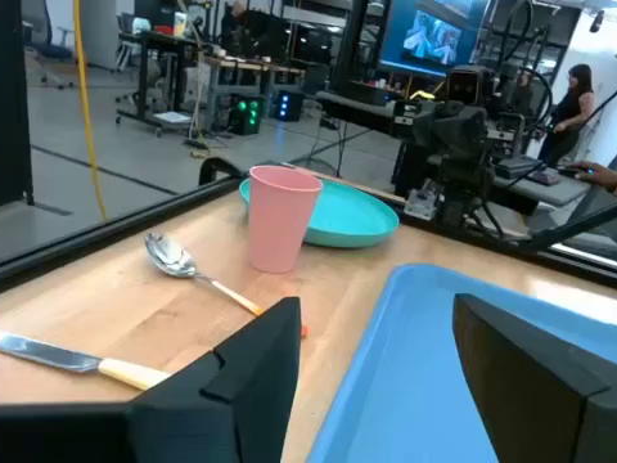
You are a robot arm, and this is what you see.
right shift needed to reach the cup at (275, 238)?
No

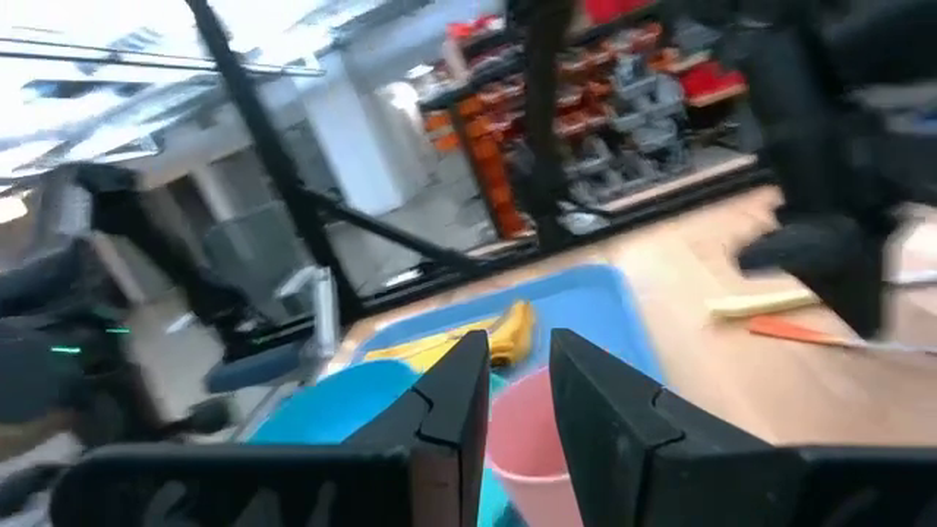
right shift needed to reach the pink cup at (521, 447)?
Yes

